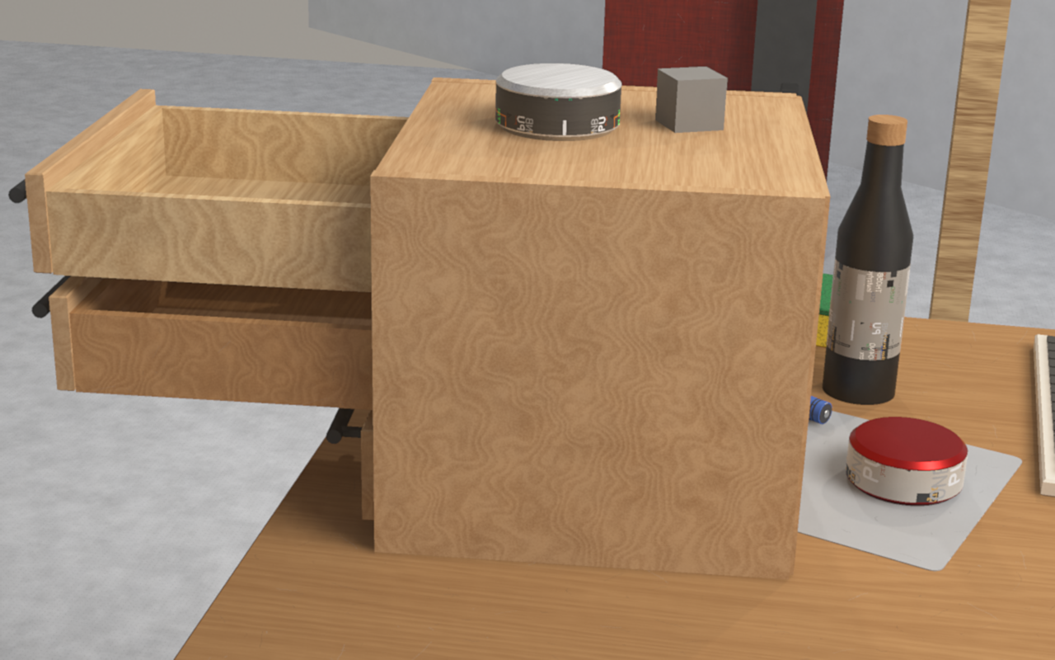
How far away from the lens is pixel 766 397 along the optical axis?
40.03 inches

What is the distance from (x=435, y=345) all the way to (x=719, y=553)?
231 millimetres

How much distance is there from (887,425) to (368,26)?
17.406ft

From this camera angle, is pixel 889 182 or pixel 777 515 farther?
pixel 889 182

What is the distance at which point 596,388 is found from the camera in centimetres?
102.5

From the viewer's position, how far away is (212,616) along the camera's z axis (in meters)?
1.004

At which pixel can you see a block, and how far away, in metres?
[691,99], 1.097 metres

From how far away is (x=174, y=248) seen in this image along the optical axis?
40.84 inches

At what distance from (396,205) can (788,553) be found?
0.339 m

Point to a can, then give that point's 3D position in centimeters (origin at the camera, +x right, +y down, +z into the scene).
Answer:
(906, 461), at (26.8, 9.3, 115.1)

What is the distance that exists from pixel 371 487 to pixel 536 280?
0.194m

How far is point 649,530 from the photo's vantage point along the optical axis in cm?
105.8

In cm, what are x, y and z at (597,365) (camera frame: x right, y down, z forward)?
(4.4, 2.2, 101.9)

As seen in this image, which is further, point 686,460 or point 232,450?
point 232,450

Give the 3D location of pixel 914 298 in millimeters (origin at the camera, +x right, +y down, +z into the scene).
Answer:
(902, -74, 3792)

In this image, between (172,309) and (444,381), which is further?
(172,309)

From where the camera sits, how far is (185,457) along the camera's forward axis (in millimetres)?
2924

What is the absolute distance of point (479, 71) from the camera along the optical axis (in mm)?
5896

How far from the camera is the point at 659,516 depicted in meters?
1.054
